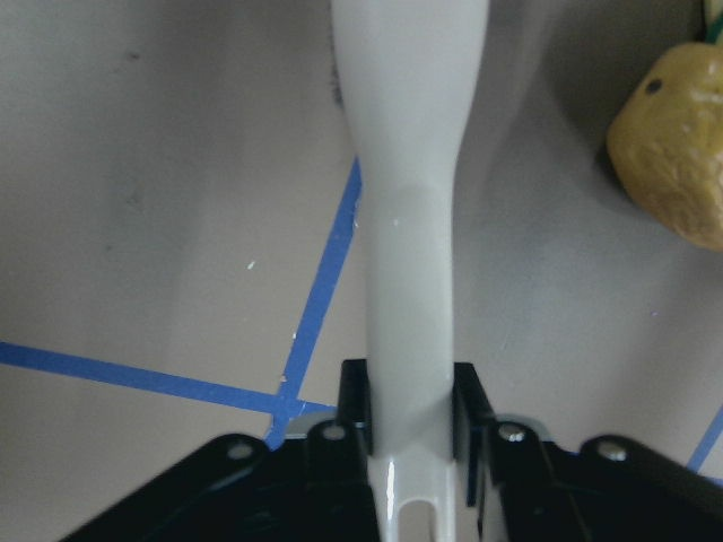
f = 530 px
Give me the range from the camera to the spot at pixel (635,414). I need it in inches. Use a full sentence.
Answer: The camera is separated from the spot at pixel (635,414) by 11.1 inches.
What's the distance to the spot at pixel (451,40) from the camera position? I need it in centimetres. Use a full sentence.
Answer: From the lens, the spot at pixel (451,40) is about 12.7 centimetres away.
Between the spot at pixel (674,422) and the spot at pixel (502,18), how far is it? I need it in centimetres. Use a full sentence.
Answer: The spot at pixel (502,18) and the spot at pixel (674,422) are 23.1 centimetres apart.
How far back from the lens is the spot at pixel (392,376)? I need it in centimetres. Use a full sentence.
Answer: The depth of the spot at pixel (392,376) is 13.9 centimetres.
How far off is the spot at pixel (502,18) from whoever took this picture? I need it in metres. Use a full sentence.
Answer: The spot at pixel (502,18) lies at roughly 0.205 metres from the camera.
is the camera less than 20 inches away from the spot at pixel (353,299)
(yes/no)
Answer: yes
